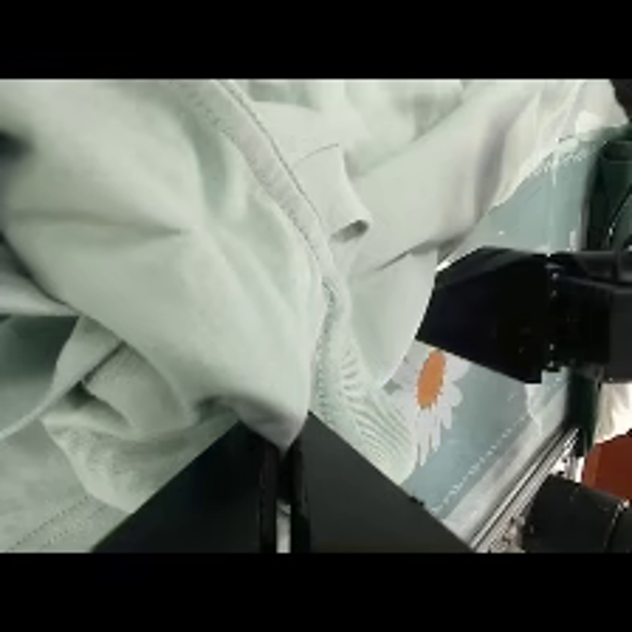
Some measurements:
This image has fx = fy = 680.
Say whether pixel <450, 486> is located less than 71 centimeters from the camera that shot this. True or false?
True
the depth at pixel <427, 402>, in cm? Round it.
About 43 centimeters.
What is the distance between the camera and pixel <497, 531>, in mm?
Roughly 589 millimeters from the viewpoint.
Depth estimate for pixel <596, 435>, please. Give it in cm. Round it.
That's 77 centimeters.
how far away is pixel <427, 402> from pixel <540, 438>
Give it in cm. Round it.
Around 30 centimeters, point to point.
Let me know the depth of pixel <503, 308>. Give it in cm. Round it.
30 centimeters or so.
